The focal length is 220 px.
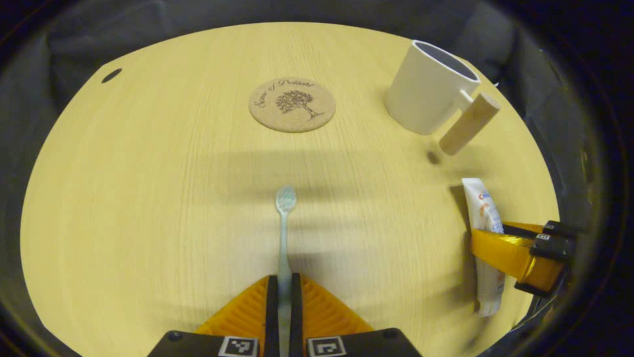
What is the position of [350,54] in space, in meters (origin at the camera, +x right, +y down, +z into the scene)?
(0.073, -0.264, 0.331)

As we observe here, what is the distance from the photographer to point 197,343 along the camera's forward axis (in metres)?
0.048

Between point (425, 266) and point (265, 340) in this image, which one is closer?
point (265, 340)

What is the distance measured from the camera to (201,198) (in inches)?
6.96

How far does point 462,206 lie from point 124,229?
15.38 inches

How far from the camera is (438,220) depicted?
0.201 m

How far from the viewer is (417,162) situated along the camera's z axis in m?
0.230

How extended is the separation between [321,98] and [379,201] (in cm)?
15.7

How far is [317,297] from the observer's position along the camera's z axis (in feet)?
0.367

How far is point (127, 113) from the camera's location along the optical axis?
212 mm

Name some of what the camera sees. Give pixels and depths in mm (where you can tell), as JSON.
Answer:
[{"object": "wooden desktop", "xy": [138, 202], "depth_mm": 162}, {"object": "toothpaste", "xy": [484, 215]}, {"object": "cork coaster", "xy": [292, 104], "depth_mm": 239}, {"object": "pale green toothbrush", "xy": [284, 228], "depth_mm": 174}]

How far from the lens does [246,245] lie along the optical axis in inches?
6.48

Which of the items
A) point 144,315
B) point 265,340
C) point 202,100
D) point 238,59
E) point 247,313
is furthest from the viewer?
point 238,59

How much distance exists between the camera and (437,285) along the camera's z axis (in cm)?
16.8

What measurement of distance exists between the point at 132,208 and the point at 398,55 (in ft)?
1.841

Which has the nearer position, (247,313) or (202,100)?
(247,313)

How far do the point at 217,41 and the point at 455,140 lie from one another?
1.549 ft

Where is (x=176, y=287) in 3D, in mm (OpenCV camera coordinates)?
(-122, 111, 134)
